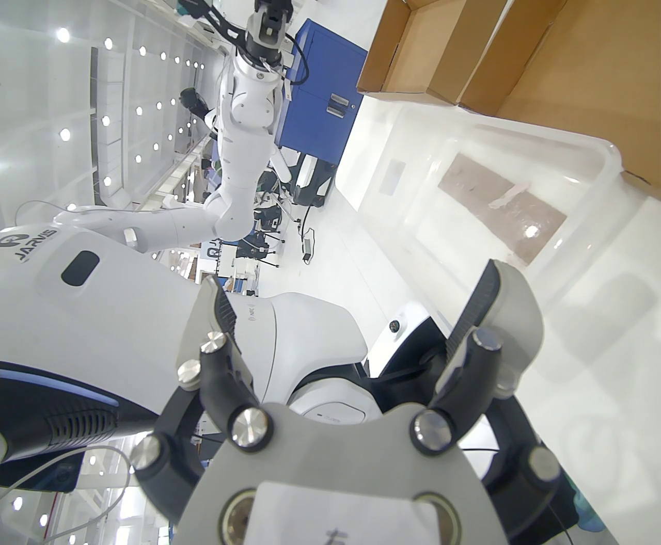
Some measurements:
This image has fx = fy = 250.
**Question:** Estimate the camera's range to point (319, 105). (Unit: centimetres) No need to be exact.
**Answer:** Its depth is about 130 centimetres.

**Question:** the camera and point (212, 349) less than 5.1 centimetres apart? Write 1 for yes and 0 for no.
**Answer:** 0

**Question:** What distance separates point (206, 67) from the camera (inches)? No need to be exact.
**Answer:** Estimated at 224 inches.

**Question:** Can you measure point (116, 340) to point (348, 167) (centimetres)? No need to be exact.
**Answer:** Estimated: 64 centimetres.

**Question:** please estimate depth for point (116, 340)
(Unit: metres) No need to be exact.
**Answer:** Roughly 0.27 metres from the viewpoint.

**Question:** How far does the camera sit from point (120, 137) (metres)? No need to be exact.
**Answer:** Roughly 4.38 metres.

